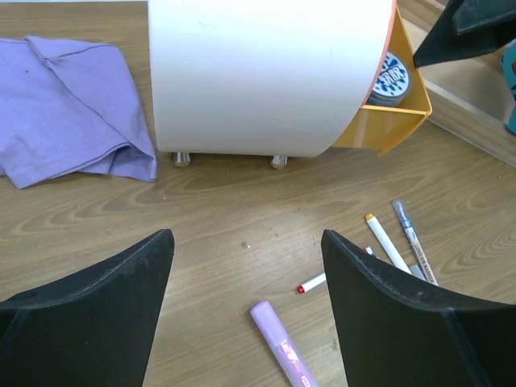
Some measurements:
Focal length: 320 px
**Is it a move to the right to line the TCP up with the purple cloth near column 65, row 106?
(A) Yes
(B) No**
B

